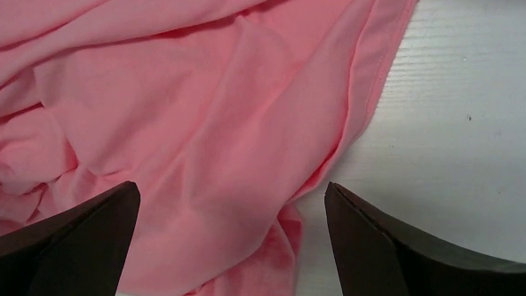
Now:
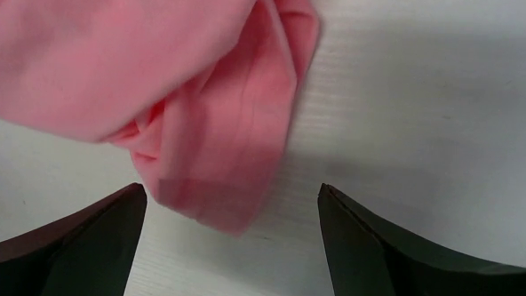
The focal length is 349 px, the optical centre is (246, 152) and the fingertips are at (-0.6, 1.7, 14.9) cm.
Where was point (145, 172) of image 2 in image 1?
out of view
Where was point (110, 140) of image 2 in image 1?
out of view
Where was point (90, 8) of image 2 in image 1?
[166, 218]
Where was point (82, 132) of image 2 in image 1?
out of view
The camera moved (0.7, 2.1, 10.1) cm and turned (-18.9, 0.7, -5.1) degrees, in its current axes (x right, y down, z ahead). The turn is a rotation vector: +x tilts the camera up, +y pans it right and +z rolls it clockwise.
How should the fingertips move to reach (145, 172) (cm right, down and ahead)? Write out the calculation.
Match in image 1: out of view, so can't triangulate
Estimated depth ≈ 17.0 cm
Right of the camera = (x - centre x) * depth / focal length = (145 - 246) * 17.0 / 349 = -4.9 cm
Down from the camera = (y - centre y) * depth / focal length = (172 - 152) * 17.0 / 349 = 1.0 cm
Offset = (right, down, depth) - fingertips = (-4.9, 1.0, 17.0) - (-0.6, 1.7, 14.9) = (-4.3, -0.7, 2.1) cm
If I closed now, would that point be between the fingertips? no
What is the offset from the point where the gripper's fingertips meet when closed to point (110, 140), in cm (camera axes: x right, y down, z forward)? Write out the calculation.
Match in image 1: out of view, so can't triangulate
Estimated depth ≈ 16.6 cm
Right of the camera = (x - centre x) * depth / focal length = (110 - 246) * 16.6 / 349 = -6.5 cm
Down from the camera = (y - centre y) * depth / focal length = (140 - 152) * 16.6 / 349 = -0.6 cm
Offset = (right, down, depth) - fingertips = (-6.5, -0.6, 16.6) - (-0.6, 1.7, 14.9) = (-5.9, -2.3, 1.7) cm
If I closed now, would that point be between the fingertips? no
